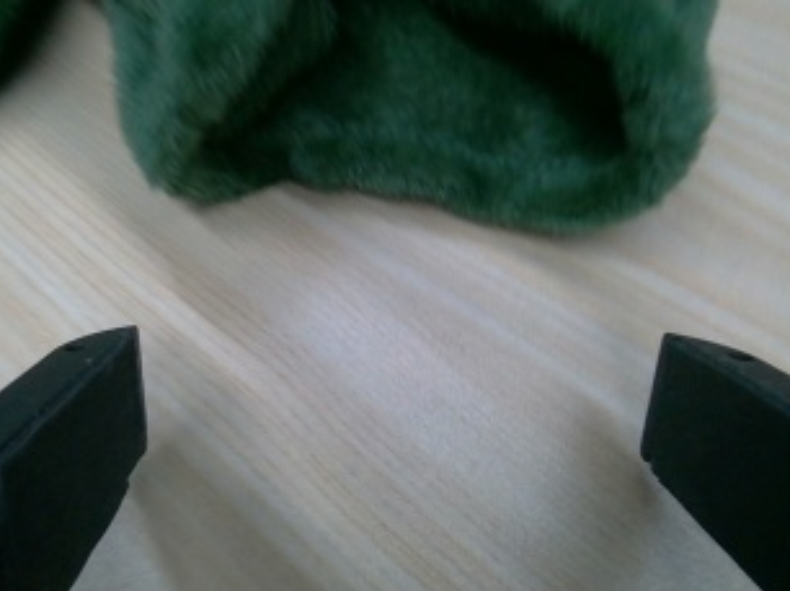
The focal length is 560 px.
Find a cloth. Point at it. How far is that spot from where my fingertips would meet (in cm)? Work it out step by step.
Where the fingertips would meet: pixel (381, 342), depth ≈ 11.2 cm
Cloth: pixel (411, 107), depth ≈ 12.9 cm
Ahead = object depth - fingertip depth = 12.9 - 11.2 = 1.7 cm
Right of the fingertips ≈ 0.8 cm
Down from the fingertips ≈ -5.3 cm
Total distance = √(ahead² + right² + down²) = √(1.7² + 0.8² + (-5.3)²) = 5.6 cm
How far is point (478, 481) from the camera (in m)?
0.100
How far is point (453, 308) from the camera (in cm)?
11.6
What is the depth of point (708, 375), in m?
0.075
